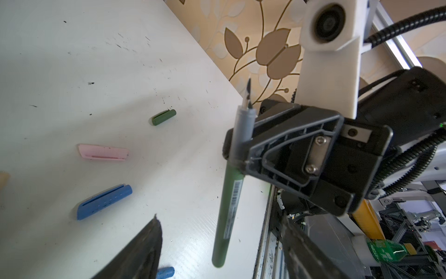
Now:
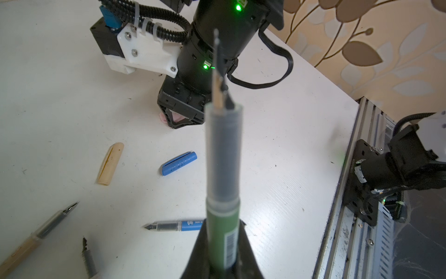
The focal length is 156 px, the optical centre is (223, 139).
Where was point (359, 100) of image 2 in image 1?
hidden
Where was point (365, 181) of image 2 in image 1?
[283, 207]
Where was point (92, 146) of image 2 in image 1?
out of view
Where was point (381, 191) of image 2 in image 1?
[293, 215]
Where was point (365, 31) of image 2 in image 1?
[284, 89]
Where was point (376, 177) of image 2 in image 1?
[290, 204]
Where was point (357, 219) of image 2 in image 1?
[279, 242]
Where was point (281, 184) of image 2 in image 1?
hidden
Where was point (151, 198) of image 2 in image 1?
[52, 257]
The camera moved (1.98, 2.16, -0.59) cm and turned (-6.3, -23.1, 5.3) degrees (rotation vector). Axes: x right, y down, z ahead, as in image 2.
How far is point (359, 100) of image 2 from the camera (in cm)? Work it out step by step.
Same point in image 1: hidden, so can't triangulate
Depth: about 54.7 cm
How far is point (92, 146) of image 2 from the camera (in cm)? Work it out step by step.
Same point in image 1: out of view, so can't triangulate
Depth: about 22.9 cm
